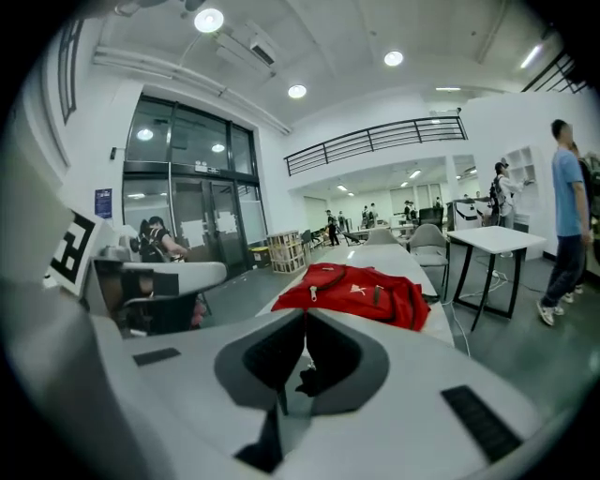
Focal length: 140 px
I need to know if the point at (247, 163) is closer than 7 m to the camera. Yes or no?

Yes

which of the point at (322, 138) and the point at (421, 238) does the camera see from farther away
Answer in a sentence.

The point at (322, 138) is further away.

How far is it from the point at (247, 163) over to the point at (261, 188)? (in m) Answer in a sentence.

That's roughly 0.93 m.

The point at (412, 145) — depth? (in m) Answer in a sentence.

Its depth is about 2.96 m.

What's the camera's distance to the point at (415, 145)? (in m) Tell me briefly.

Roughly 2.92 m from the viewpoint.

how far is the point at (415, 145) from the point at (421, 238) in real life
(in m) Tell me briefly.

roughly 3.41 m

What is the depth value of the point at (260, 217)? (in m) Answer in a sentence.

The camera is 4.20 m from the point at (260, 217).

